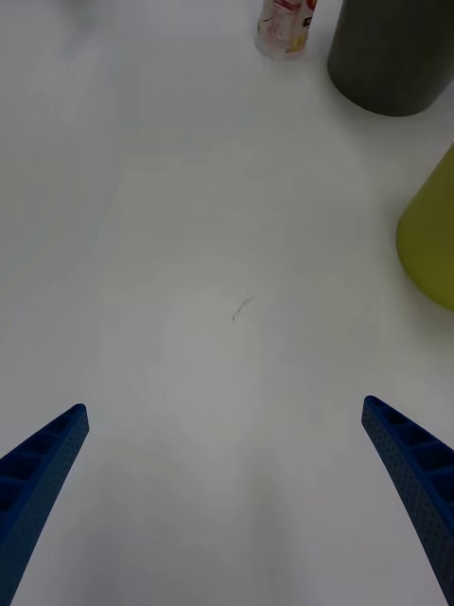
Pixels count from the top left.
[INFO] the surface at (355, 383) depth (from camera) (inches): 13.6
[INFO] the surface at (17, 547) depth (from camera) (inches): 3.7
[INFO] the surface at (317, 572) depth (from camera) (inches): 11.1
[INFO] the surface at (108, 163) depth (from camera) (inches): 15.9
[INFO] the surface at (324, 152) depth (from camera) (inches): 17.8
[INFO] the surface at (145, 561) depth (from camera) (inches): 10.6
